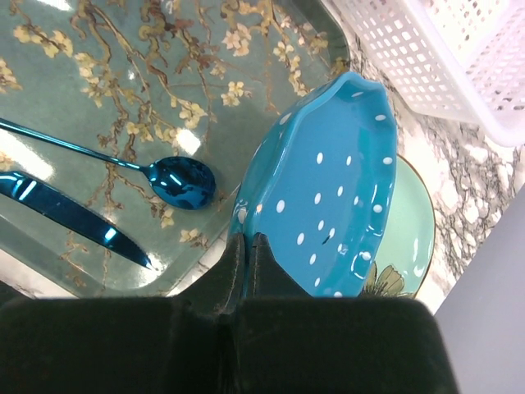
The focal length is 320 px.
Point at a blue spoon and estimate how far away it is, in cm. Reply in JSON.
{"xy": [183, 180], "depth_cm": 24.0}
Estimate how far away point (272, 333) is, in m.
0.032
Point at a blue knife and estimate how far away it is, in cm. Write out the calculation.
Location: (25, 189)
Edge pixels: (71, 229), (83, 206)
Size in the image = sqrt((83 - 71)^2 + (229 - 206)^2) = 26 px
True size ≈ 1.9 cm
Distance from the camera = focal length * true size / size in the image = 320 * 1.9 / 26 = 23.4 cm
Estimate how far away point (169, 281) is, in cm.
25.8
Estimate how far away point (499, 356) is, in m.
0.339
